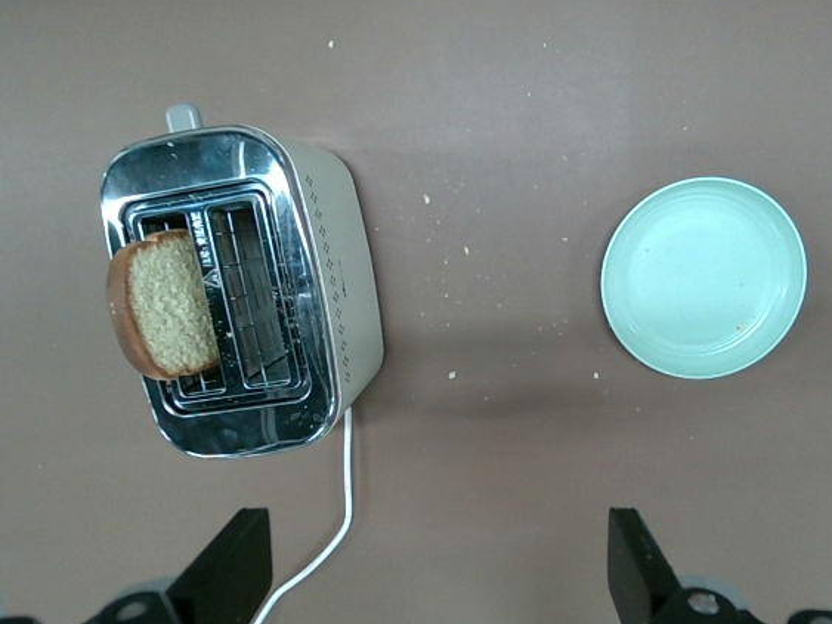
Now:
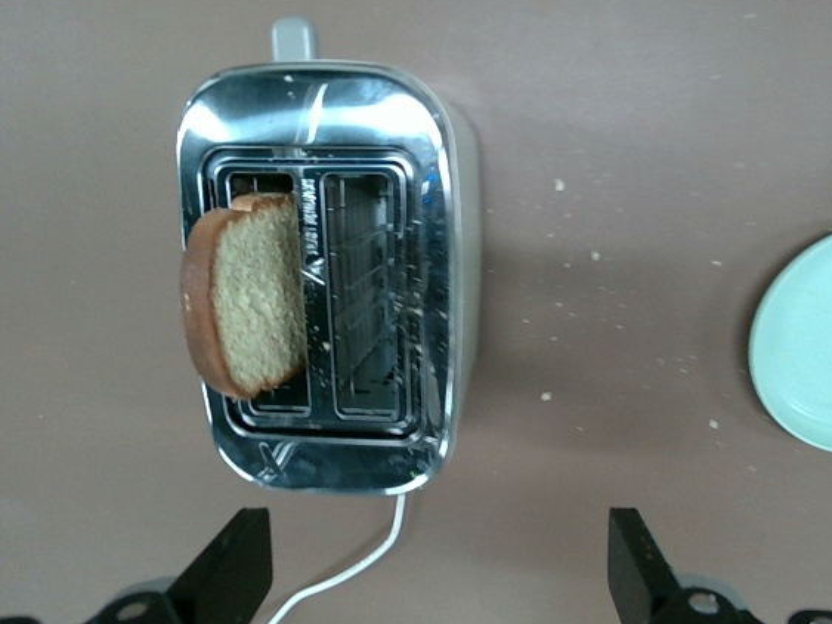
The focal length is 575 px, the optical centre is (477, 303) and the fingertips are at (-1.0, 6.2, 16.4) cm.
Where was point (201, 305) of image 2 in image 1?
[122, 308]
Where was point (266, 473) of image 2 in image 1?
[201, 446]
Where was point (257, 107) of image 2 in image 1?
[152, 167]
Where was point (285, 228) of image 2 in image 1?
[190, 253]
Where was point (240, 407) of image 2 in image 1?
[173, 395]
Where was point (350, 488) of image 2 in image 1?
[267, 446]
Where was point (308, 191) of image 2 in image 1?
[196, 221]
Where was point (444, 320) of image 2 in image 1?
[308, 298]
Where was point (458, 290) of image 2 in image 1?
[320, 277]
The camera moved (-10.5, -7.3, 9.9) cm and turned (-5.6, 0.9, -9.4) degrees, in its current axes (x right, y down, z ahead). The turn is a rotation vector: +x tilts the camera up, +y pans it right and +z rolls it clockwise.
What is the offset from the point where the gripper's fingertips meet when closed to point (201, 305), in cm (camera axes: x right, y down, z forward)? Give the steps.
Same point in image 1: (122, 308)
Lens distortion: small
Without the rotation = (122, 308) rotated by (5.6, -0.9, 9.4) degrees = (115, 192)
Shift in y = 192 − 305 = -113 px
Pixels from centre = 192 − 303 = -111 px
Depth = (focal length × move down − pixels from centre × move ahead) ÷ shift = (575 × (-7.3) − (-111) × 9.9) ÷ (-113) = (-4197.5 − (-1098.9)) ÷ (-113) = -3098.6 ÷ (-113) = 27.4 cm
Right of the camera = (x − centre x) × depth ÷ focal length = (201 − 477) × 27.4 ÷ 575 = -13.2 cm
Down from the camera = (y − centre y) × depth ÷ focal length = (305 − 303) × 27.4 ÷ 575 = 0.1 cm
From the fingertips = (right, down, depth) − fingertips = (-13.2, 0.1, 27.4) − (-1.0, 6.2, 16.4) = (-12.2, -6.1, 11.0) cm
Between the fingers? no
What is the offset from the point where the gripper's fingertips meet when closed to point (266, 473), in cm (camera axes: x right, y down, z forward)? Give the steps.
Same point in image 1: (201, 446)
Lens distortion: small
Without the rotation = (201, 446) rotated by (5.6, -0.9, 9.4) degrees = (179, 342)
Shift in y = 342 − 473 = -131 px
Pixels from centre = 342 − 303 = 39 px
Depth = (focal length × move down − pixels from centre × move ahead) ÷ shift = (575 × (-7.3) − 39 × 9.9) ÷ (-131) = (-4197.5 − 386.1) ÷ (-131) = -4583.6 ÷ (-131) = 35.0 cm
Right of the camera = (x − centre x) × depth ÷ focal length = (266 − 477) × 35.0 ÷ 575 = -12.8 cm
Down from the camera = (y − centre y) × depth ÷ focal length = (473 − 303) × 35.0 ÷ 575 = 10.3 cm
From the fingertips = (right, down, depth) − fingertips = (-12.8, 10.3, 35.0) − (-1.0, 6.2, 16.4) = (-11.8, 4.1, 18.6) cm
Between the fingers? no
